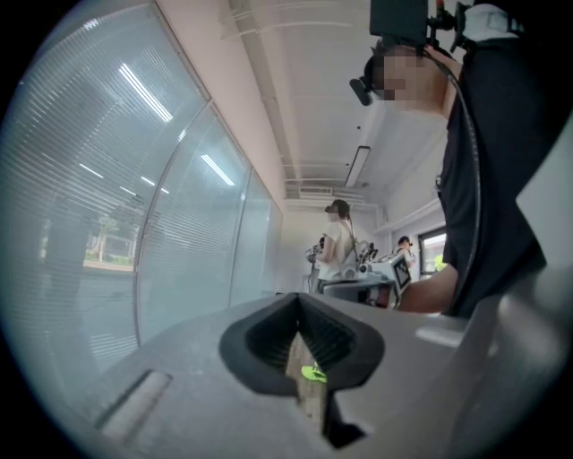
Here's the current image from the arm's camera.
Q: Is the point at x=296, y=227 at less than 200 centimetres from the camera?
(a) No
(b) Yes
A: a
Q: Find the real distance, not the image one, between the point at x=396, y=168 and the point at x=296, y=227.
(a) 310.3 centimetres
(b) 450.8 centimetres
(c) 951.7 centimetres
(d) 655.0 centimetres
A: a
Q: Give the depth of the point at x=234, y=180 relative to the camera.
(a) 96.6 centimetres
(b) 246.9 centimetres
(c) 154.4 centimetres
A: c
